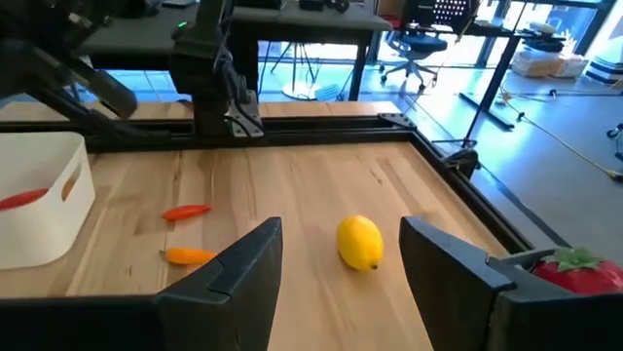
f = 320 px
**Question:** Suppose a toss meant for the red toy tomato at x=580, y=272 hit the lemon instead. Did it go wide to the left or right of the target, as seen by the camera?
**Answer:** Left.

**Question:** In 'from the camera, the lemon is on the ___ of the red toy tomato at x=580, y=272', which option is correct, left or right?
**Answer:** Left.

